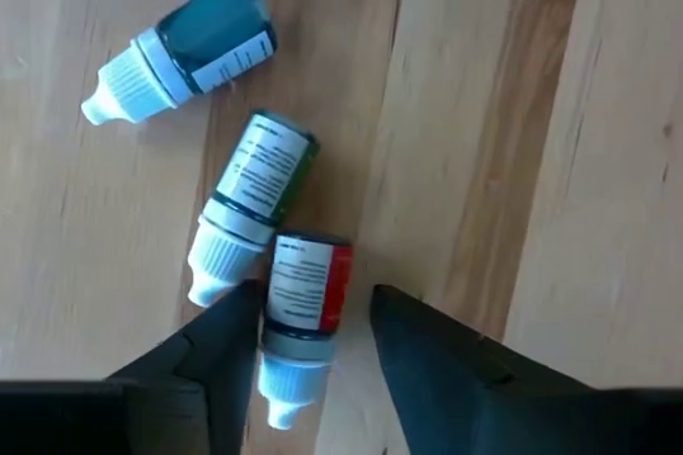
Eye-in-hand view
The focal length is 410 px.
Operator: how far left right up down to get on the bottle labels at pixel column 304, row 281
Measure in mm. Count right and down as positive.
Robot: [-6, -14]
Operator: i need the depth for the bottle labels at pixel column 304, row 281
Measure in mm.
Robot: 91
